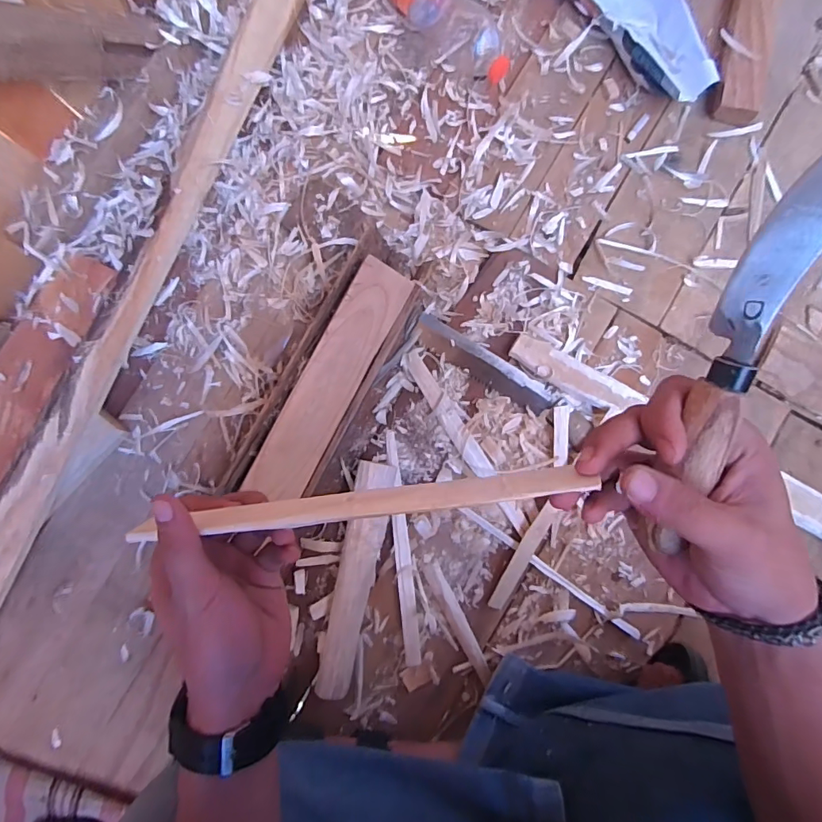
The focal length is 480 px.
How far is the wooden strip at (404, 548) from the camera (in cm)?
54.2
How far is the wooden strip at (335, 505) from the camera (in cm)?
24.3
